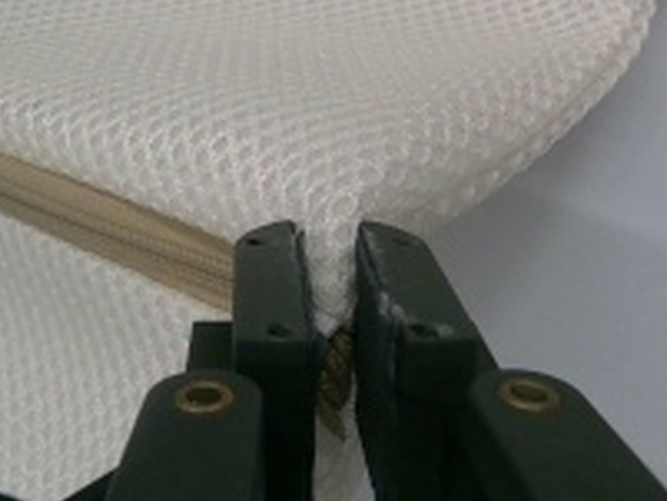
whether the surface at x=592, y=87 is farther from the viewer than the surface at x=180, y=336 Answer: Yes.
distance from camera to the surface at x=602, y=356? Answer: 151 mm.
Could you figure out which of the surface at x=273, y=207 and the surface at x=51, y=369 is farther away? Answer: The surface at x=51, y=369.
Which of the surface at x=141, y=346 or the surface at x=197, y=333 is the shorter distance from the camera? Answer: The surface at x=197, y=333.
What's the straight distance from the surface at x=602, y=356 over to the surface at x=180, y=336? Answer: 85 mm.
